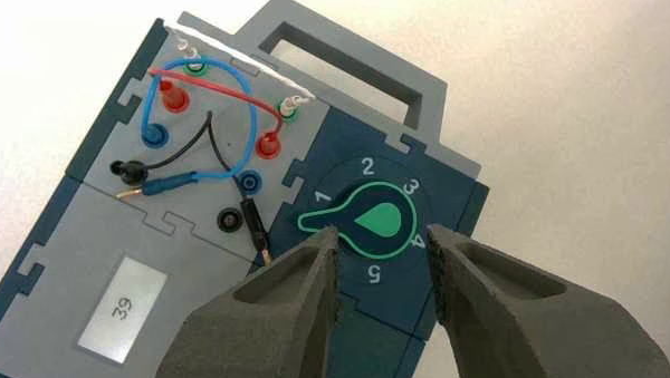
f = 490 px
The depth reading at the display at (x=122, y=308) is 10.5 inches.
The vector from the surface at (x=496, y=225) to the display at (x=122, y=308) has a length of 10.9 inches.
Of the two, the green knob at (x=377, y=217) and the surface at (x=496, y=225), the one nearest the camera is the green knob at (x=377, y=217).
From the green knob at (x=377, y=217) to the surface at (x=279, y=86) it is 3.8 inches.
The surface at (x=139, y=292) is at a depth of 10.6 inches.
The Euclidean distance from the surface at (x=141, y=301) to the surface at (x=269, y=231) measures 3.1 inches.
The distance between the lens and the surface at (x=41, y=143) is 13.3 inches.
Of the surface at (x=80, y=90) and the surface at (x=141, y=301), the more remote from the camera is the surface at (x=80, y=90).
